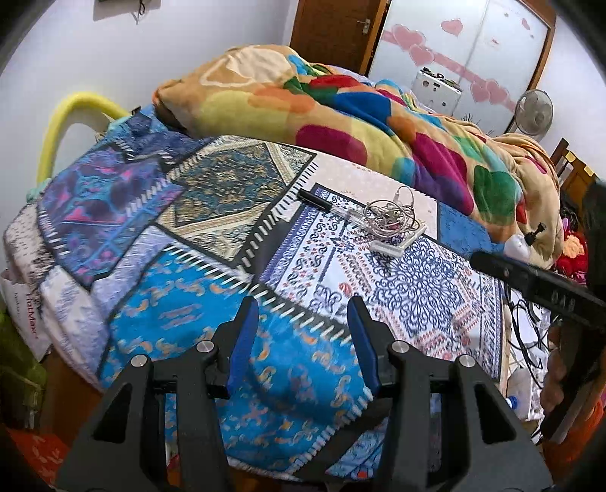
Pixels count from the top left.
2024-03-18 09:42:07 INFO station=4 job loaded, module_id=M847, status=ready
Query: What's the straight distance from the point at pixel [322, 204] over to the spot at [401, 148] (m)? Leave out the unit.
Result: 0.252
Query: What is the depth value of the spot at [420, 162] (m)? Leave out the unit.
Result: 0.404
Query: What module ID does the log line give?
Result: The module ID is M847.
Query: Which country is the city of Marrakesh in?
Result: Marrakesh is in Morocco.
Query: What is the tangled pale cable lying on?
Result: The patterned bedsheet
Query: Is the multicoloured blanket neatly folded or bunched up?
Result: Bunched up
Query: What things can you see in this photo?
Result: There is a bed with a patterned sheet, a colourful blanket, a tangled cable, a fan, a brown door, a white wardrobe with pink hearts, and black gripper jaws.
